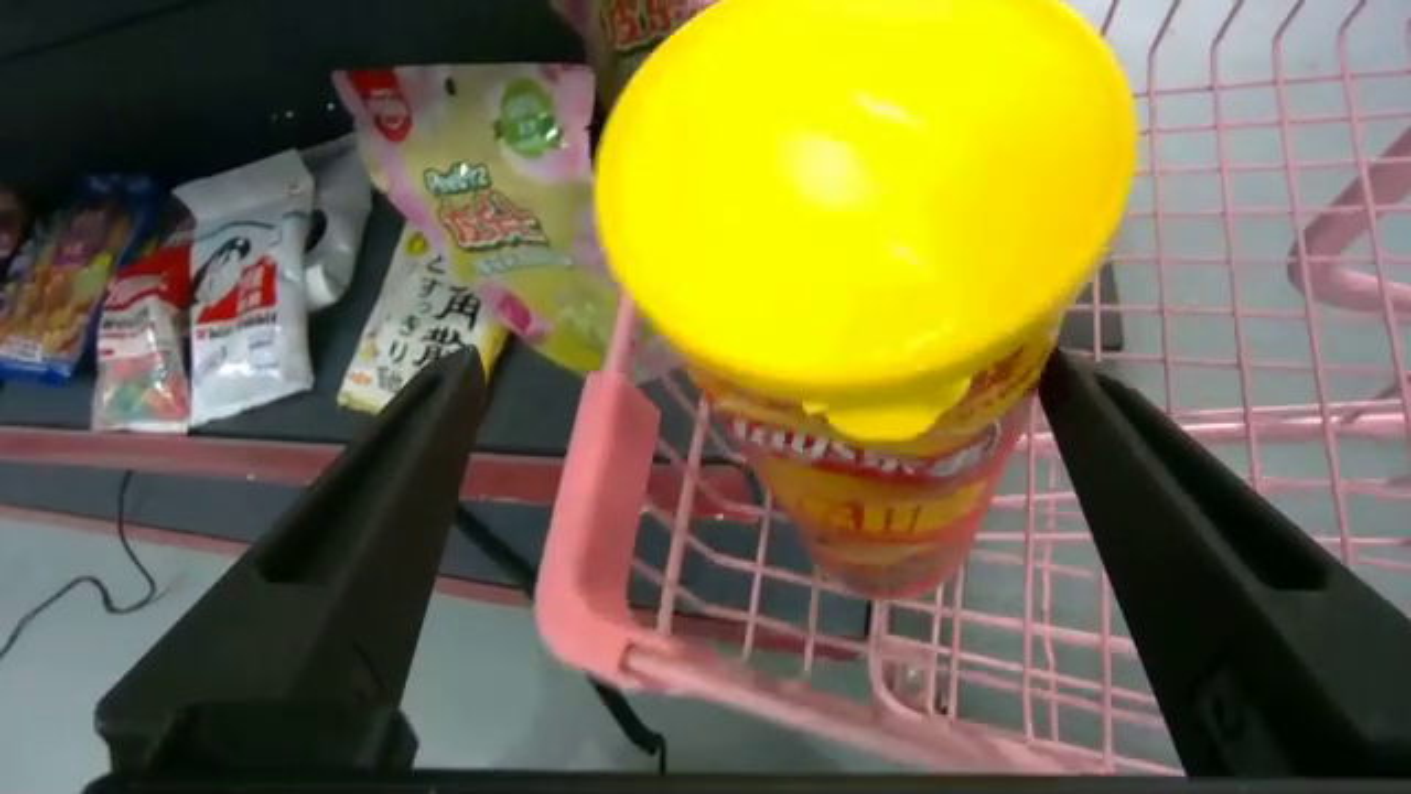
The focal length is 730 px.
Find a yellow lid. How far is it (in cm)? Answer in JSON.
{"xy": [869, 151], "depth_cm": 9.8}
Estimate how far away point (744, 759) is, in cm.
84.5
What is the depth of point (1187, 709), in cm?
8.7
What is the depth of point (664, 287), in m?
0.098
